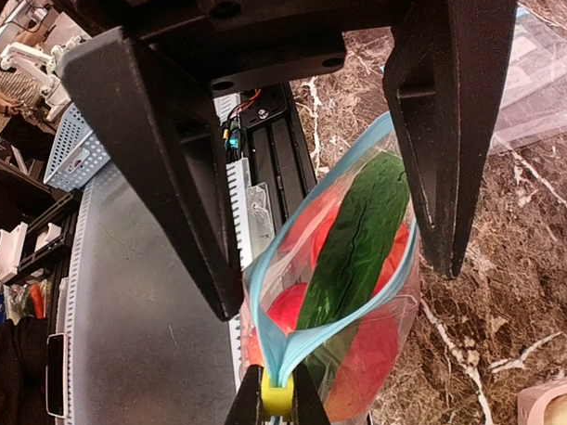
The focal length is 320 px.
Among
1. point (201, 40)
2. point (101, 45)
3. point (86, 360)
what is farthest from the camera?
point (86, 360)

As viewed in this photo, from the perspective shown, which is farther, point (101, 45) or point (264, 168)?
point (264, 168)

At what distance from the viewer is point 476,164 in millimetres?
63

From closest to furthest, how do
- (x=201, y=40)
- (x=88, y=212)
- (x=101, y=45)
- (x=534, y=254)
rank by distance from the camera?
(x=101, y=45) < (x=201, y=40) < (x=534, y=254) < (x=88, y=212)

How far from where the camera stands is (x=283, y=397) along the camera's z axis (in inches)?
2.79

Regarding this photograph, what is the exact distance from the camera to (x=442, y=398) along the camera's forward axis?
20.7cm

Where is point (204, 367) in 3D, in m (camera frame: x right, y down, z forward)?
(-0.085, 0.169, 0.311)

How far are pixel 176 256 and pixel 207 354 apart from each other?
13.8 cm

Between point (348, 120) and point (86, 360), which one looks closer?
point (348, 120)

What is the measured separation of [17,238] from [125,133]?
2.932ft

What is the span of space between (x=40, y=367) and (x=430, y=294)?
87.5cm

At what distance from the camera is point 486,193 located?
26.1cm

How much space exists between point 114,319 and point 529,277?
50.6 cm

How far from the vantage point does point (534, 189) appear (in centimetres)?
23.8

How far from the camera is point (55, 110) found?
0.963 metres

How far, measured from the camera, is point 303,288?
0.103 m

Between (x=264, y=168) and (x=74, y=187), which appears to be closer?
(x=264, y=168)

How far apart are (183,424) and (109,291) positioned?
0.242 meters

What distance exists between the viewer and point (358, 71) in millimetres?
397

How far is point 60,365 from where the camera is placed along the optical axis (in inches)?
16.24

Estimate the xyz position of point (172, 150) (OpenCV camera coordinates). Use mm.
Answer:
(-24, -13, 65)

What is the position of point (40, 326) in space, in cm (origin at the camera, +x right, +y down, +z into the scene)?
(-67.3, 31.4, 66.3)

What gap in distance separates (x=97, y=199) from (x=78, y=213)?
0.077 meters
